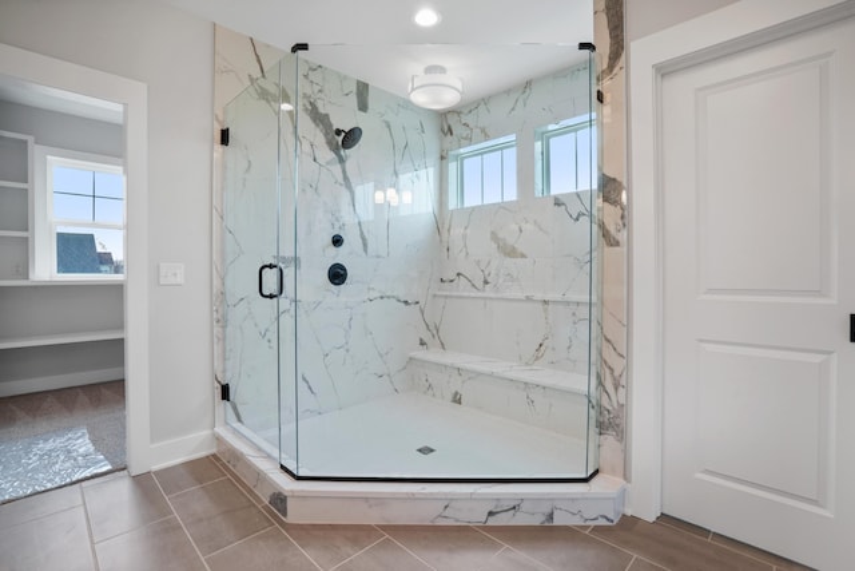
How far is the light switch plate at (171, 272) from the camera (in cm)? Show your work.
Edges: (158, 274), (184, 274)
Physical size ≈ 14.8 cm
Size in the image = 184 - 158 = 26 px
Focal length ≈ 410 px
Depth = focal length * physical size / size in the image = 410 * 14.8 / 26 = 233.4 cm
